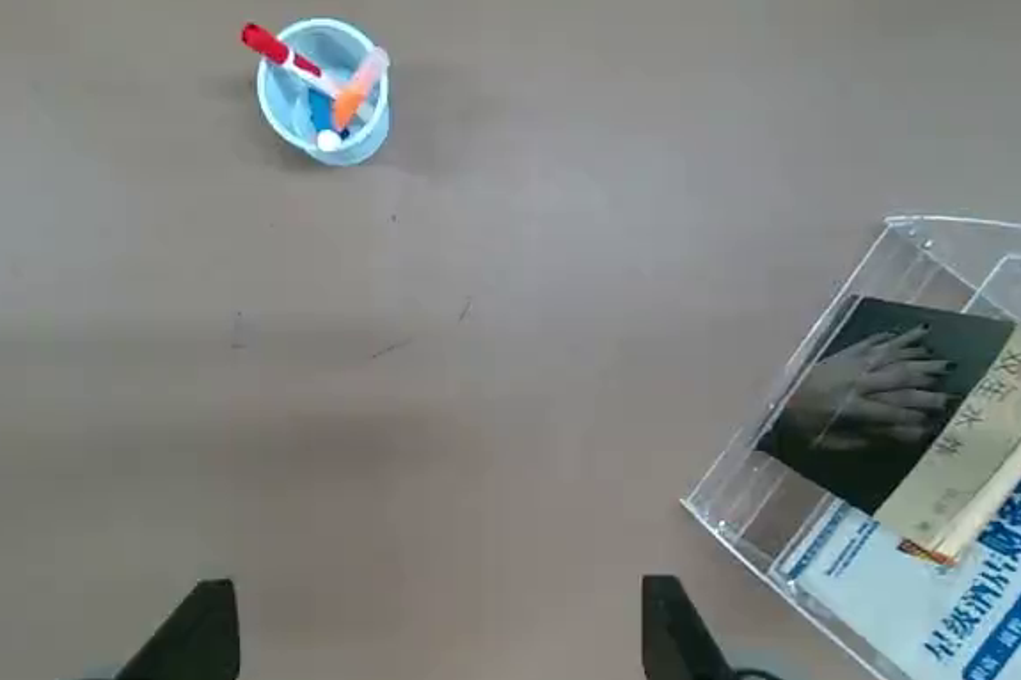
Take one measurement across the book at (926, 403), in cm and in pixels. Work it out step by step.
Actual size: about 16.1 cm
Opposite edges: (861, 508), (982, 316)
Apparent size = sqrt((982 - 861)^2 + (508 - 316)^2) = 227 px
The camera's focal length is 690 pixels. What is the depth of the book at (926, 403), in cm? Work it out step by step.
Depth = focal length * actual size / apparent size = 690 * 16.1 / 227 = 48.9 cm
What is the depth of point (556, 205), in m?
0.591
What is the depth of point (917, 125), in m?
0.598
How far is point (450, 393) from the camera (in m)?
0.604
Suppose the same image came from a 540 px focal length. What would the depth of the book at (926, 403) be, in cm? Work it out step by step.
Depth = focal length * actual size / apparent size = 540 * 16.1 / 227 = 38.3 cm
